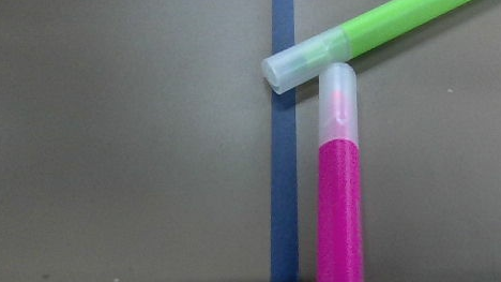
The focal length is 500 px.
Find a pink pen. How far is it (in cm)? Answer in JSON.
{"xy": [340, 253], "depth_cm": 16.4}
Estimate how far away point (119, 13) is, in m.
0.228
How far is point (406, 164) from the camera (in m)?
0.196
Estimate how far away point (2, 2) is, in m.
0.230
